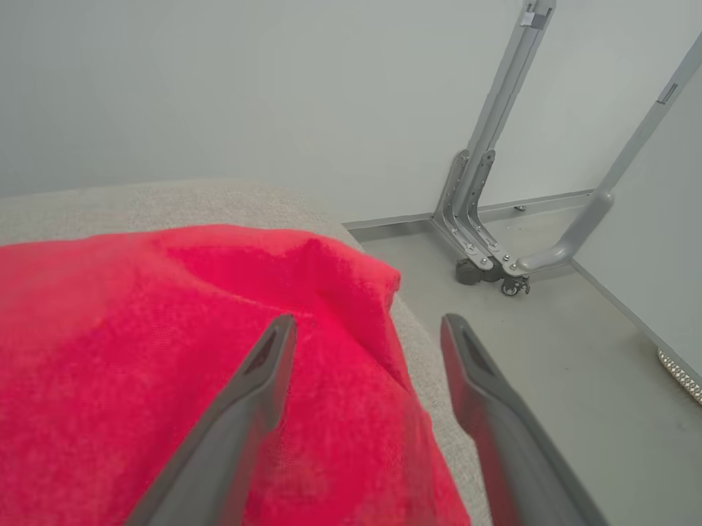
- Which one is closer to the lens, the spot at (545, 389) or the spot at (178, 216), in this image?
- the spot at (178, 216)
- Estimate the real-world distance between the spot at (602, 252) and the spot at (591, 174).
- 46 centimetres
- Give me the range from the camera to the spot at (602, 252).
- 66 centimetres
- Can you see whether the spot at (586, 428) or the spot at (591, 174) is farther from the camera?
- the spot at (591, 174)
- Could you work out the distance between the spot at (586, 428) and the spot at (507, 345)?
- 19 centimetres
